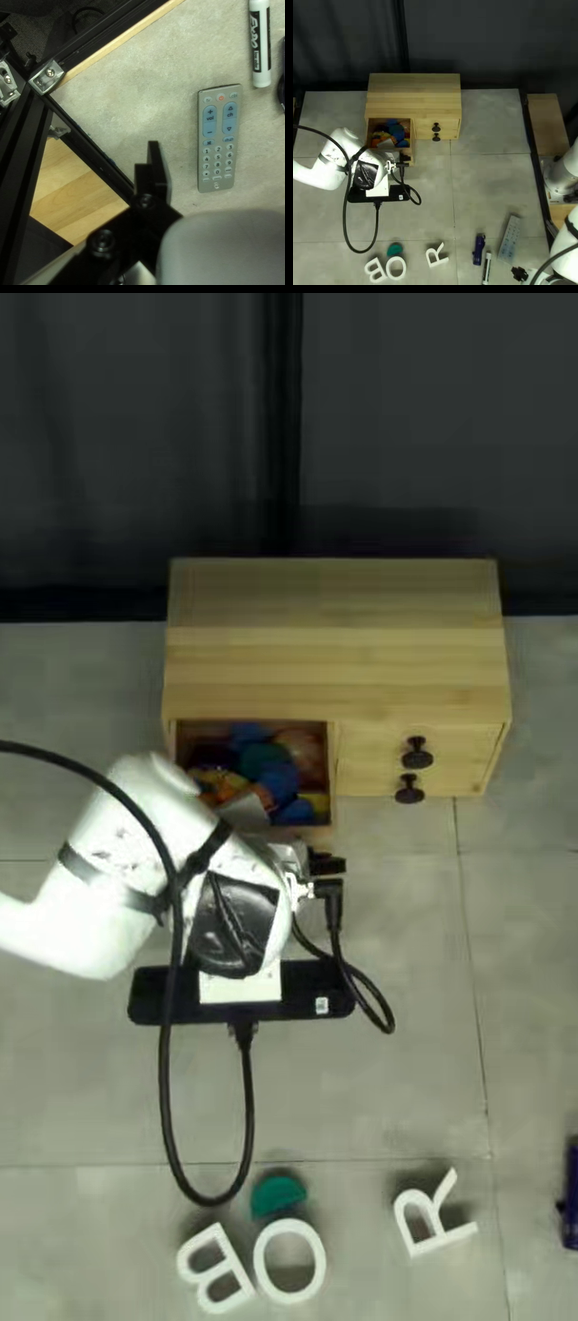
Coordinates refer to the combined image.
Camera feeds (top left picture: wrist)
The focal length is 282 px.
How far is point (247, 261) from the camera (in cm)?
6.7
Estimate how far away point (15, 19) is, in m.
1.09
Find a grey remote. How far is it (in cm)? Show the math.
Position in the image: (219, 140)
Edges: (197, 138), (237, 138)
Size in the image = 237 - 197 = 40 px
Actual size ~ 4.8 cm
Depth = focal length * actual size / size in the image = 282 * 4.8 / 40 = 33.8 cm
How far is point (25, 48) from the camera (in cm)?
114.9
